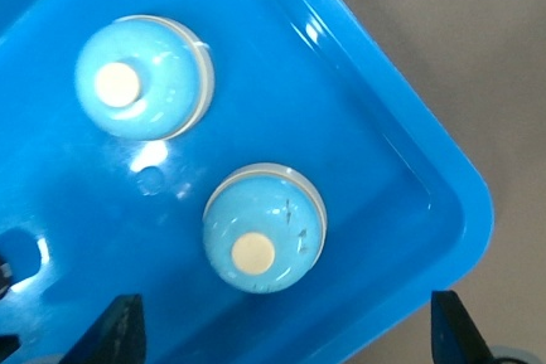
The distance separating the bells from the fingertips is 65 mm.
